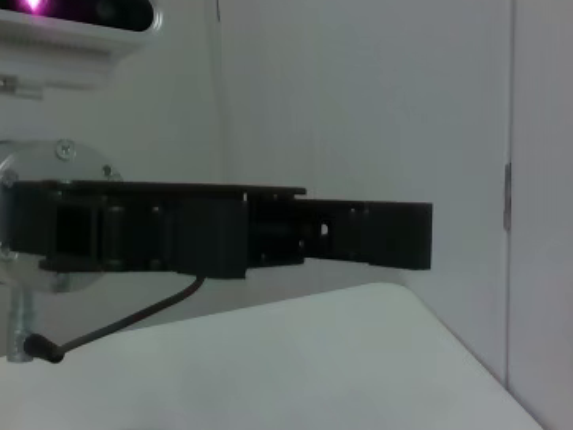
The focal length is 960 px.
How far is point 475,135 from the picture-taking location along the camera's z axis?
0.65 m

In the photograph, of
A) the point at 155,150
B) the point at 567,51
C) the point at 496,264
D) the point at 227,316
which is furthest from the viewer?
the point at 155,150

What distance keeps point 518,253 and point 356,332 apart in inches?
6.73

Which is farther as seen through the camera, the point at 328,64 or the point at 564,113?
the point at 328,64

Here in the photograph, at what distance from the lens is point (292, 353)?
73.1 centimetres

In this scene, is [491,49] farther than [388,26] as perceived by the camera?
No

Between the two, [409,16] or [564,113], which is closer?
[564,113]

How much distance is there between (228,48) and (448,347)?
1.874ft

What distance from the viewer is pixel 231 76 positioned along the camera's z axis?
1.19 meters

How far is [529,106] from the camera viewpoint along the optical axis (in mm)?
589

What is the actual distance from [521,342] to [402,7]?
0.26 meters

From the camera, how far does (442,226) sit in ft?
2.36

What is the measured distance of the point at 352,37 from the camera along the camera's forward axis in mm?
820

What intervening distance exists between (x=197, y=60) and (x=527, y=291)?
2.034 feet

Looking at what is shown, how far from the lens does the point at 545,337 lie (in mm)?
616

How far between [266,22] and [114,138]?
23.0 cm

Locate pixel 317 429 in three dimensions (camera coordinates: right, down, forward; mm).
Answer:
(20, 143, 641)

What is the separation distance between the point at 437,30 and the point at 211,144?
547mm

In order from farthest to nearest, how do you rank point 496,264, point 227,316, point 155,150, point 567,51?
point 155,150 > point 227,316 > point 496,264 > point 567,51

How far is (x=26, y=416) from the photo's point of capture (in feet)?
2.20

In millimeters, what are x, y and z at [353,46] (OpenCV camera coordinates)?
(58, -145, 820)

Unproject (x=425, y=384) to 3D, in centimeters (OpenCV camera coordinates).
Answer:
(9.8, 12.0, 68.3)

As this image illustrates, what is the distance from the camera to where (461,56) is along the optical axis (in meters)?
0.65
